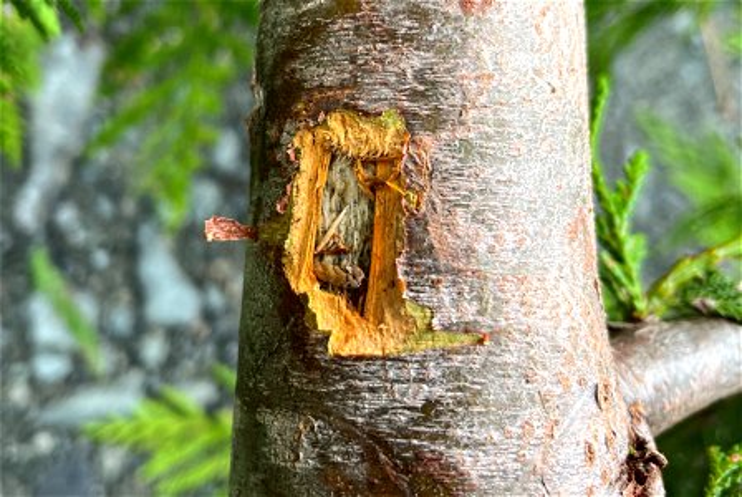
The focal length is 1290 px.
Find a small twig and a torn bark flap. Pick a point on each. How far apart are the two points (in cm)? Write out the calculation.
Small twig: at (330, 231), depth ≈ 17.8 cm
Torn bark flap: at (358, 236), depth ≈ 17.7 cm
Difference across the image ≈ 0.4 cm
Depth difference = 17.8 − 17.7 = 0.1 cm
Distance = √(difference across the image² + depth difference²) = √(0.4² + 0.1²) = 0.4 cm
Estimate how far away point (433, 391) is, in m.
0.172
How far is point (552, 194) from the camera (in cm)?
17.9
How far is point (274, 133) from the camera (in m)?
0.182
